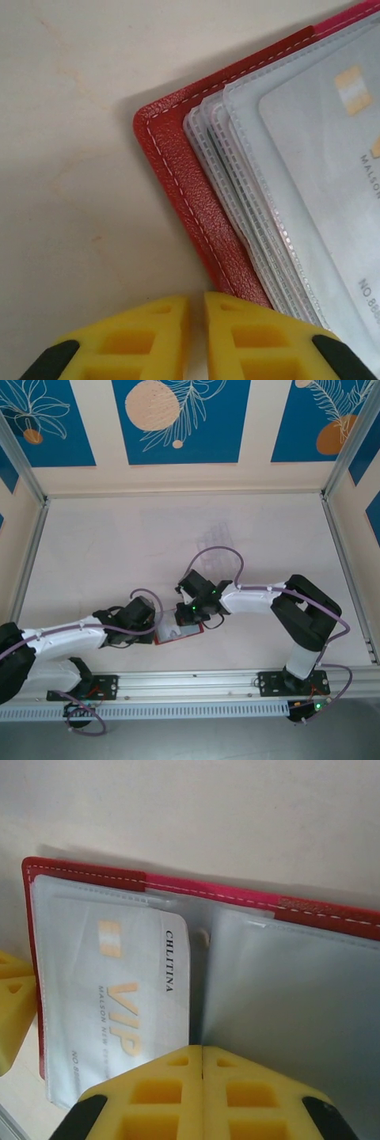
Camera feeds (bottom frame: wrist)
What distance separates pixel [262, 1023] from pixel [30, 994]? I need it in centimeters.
10.1 cm

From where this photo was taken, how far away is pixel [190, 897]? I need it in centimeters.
9.0 cm

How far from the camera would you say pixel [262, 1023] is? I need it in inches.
3.4 in

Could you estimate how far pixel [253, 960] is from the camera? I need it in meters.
0.082 m

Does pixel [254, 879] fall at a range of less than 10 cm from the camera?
yes

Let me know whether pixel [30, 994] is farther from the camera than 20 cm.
no

